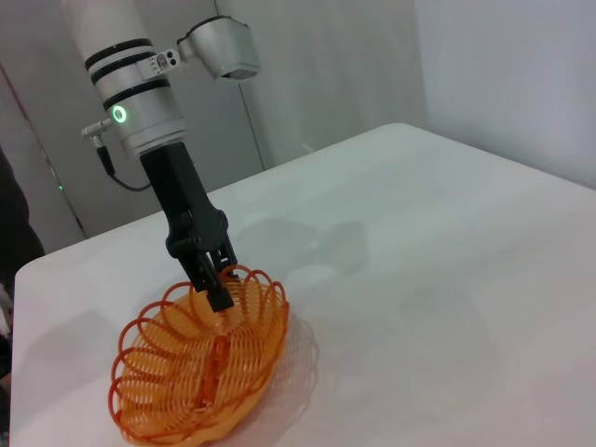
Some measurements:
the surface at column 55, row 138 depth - 193.2 cm
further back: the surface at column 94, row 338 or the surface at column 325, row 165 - the surface at column 325, row 165
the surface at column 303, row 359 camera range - 47.8 cm
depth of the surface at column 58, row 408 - 48.9 cm
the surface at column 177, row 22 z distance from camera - 189.5 cm
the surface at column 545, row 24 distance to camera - 61.8 cm
